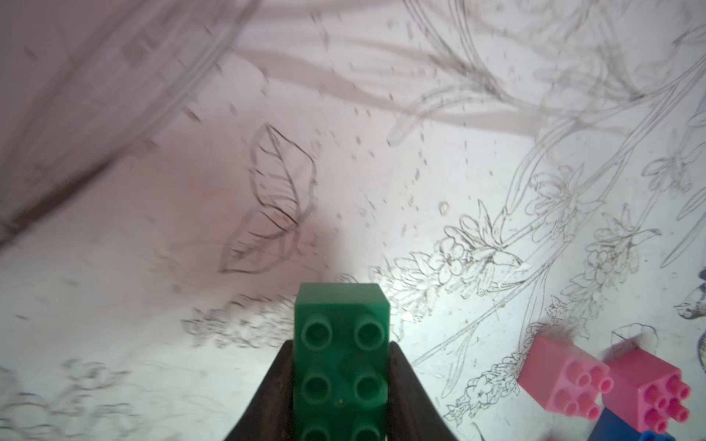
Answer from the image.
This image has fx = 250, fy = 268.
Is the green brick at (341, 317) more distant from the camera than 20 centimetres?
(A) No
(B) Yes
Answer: A
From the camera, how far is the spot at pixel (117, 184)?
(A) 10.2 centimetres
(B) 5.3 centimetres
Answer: A
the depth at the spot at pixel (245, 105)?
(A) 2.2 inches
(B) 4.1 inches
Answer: B
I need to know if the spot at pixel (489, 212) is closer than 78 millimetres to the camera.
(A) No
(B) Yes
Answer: A
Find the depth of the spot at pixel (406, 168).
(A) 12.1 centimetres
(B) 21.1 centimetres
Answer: A
